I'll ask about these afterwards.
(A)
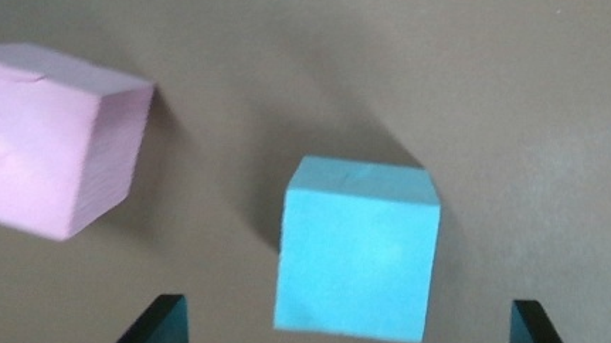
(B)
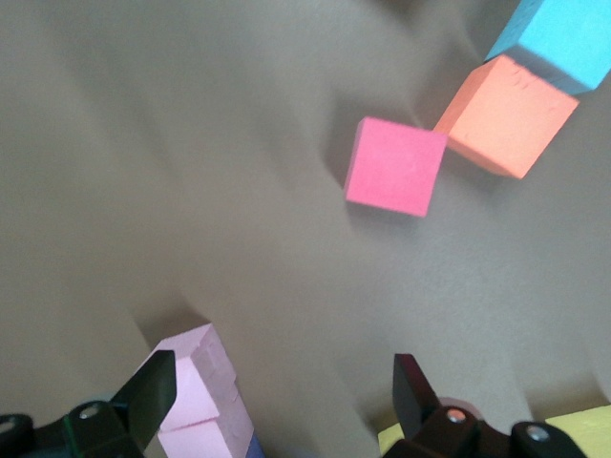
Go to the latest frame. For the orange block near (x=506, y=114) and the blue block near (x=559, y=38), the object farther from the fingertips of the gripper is the blue block.
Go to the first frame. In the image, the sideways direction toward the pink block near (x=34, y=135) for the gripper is left.
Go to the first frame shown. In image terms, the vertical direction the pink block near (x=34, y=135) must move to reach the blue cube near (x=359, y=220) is down.
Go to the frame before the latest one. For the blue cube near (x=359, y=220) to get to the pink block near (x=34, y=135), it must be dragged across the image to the left.
